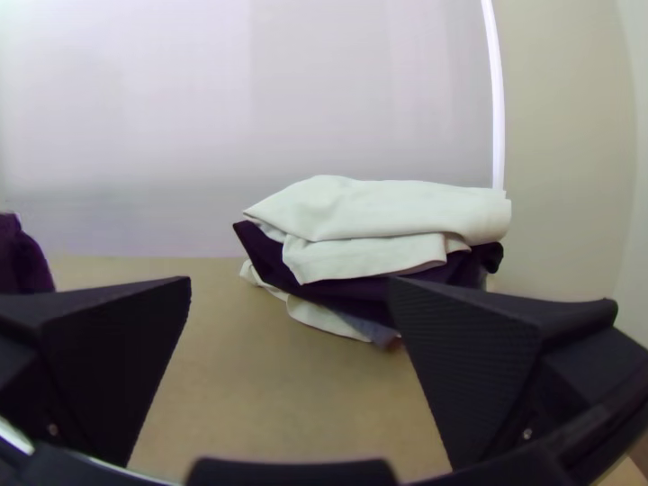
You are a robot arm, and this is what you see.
Between the spot at pixel (265, 225) and the spot at pixel (225, 156), which is further from where the shot was taken?
A) the spot at pixel (225, 156)
B) the spot at pixel (265, 225)
A
ok so the spot at pixel (337, 263) and the spot at pixel (189, 112), which one is further away from the camera in this shot
A) the spot at pixel (337, 263)
B) the spot at pixel (189, 112)
B
Which is more close to camera, the spot at pixel (192, 262) or the spot at pixel (207, 393)?
A) the spot at pixel (207, 393)
B) the spot at pixel (192, 262)
A
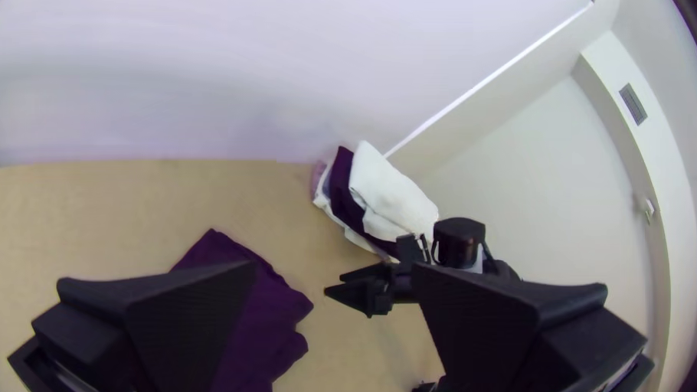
Between the spot at pixel (397, 370) and the spot at pixel (192, 106), which is further from where the shot was taken?
A) the spot at pixel (192, 106)
B) the spot at pixel (397, 370)
B
ok so the spot at pixel (107, 200) and the spot at pixel (486, 46), which one is further away from the camera in this shot
A) the spot at pixel (486, 46)
B) the spot at pixel (107, 200)
A
Which is more close to camera, the spot at pixel (248, 193) or the spot at pixel (217, 57)?
A) the spot at pixel (217, 57)
B) the spot at pixel (248, 193)
A
